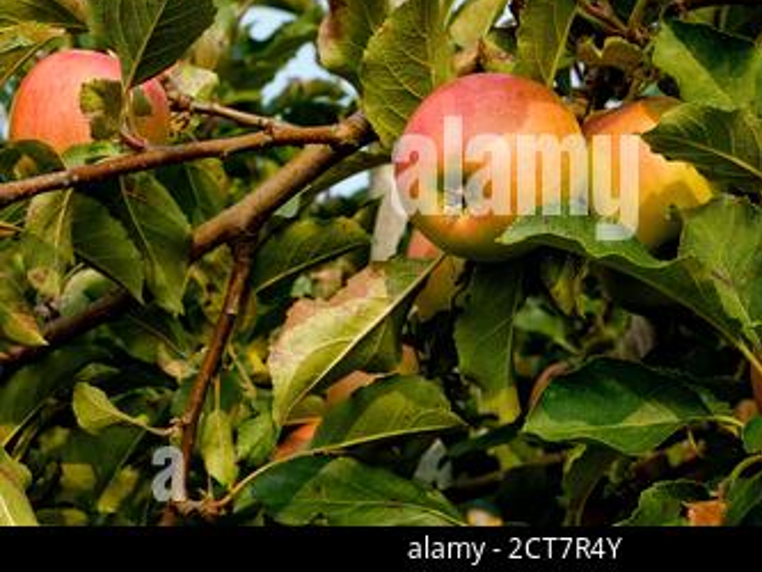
What's the actual width across the thin twig seen at (x=213, y=355) in cm? Leave out the unit.
0.8
For the green leaf seen at (x=625, y=261) and the thin twig seen at (x=213, y=355), whose distance to the camera is larger?
thin twig
From end to end, how long is the green leaf seen at (x=625, y=261) in cm? Leave out the unit.
8.8
Roughly how far is the shaded leaf seen at (x=348, y=495) from the green leaf seen at (x=625, y=261) in the actual scene in cm? Leave out the unit.
19.4
